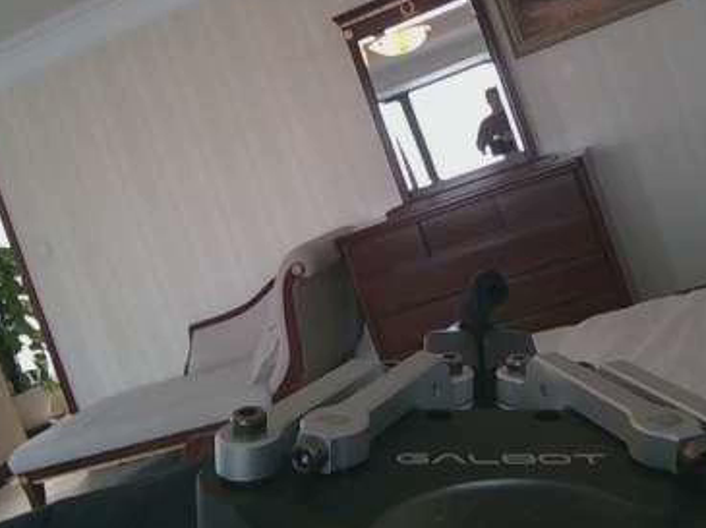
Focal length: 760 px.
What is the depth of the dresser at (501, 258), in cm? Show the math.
Physical span ≈ 112.8 cm
Opposite edges: (361, 305), (603, 225)
Apparent span = √((603 - 361)² + (305 - 225)²) = 255 px
Distance = focal length × physical span / apparent span = 760 × 112.8 / 255 = 336.2 cm
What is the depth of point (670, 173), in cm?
351.4
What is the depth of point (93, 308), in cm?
431.1
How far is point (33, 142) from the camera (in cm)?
429.7
